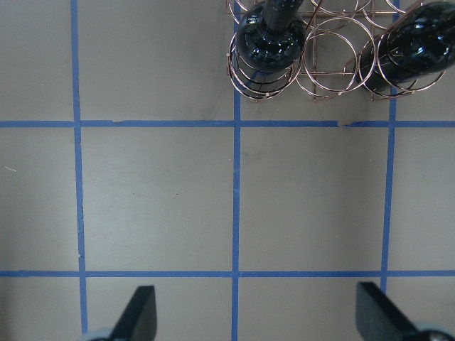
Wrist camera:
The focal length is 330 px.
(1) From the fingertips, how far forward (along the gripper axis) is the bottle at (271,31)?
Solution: 17.0 cm.
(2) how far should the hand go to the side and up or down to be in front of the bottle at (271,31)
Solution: Right 2.7 cm and up 17.1 cm.
